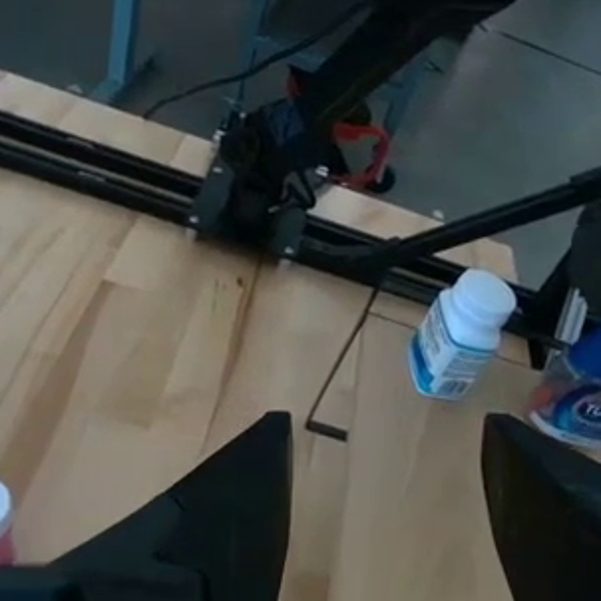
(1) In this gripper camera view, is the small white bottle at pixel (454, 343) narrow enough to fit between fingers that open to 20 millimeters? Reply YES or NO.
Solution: NO
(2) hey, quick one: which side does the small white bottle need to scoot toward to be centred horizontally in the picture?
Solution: Left
